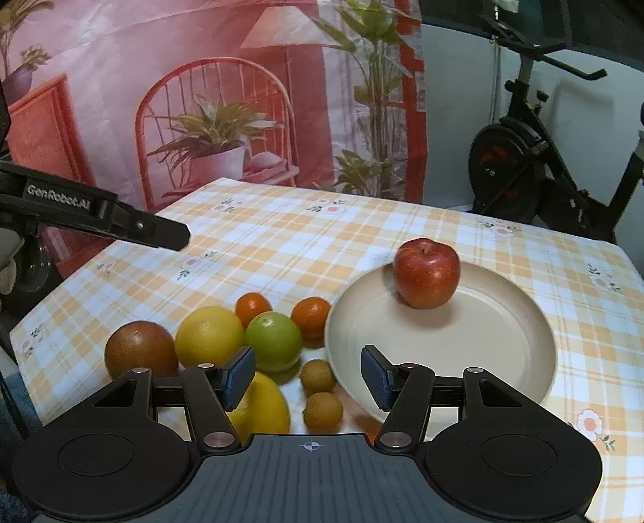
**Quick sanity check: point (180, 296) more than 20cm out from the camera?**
Yep

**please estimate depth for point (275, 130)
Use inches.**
That's 27.9in.

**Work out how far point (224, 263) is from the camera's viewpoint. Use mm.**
Somewhere near 371mm.

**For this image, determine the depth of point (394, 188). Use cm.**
96.8cm, roughly.

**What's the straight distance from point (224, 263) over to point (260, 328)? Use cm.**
Around 17.8cm.

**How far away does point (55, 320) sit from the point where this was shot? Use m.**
I'd say 0.316m.

